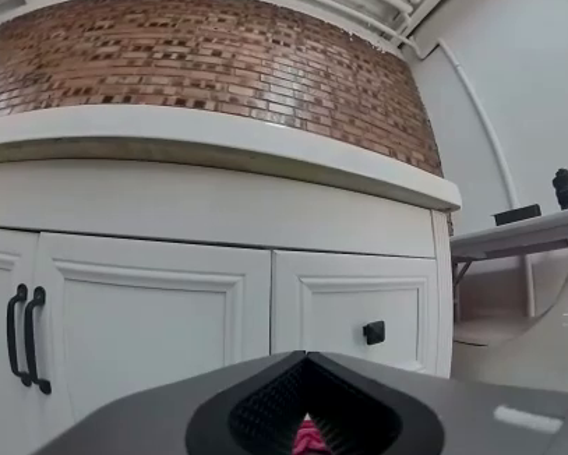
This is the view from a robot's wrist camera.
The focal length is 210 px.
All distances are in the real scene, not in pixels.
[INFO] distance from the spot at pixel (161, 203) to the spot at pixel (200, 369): 0.19 m
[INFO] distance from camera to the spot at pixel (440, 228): 0.34 m
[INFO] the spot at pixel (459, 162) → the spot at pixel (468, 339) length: 1.12 m
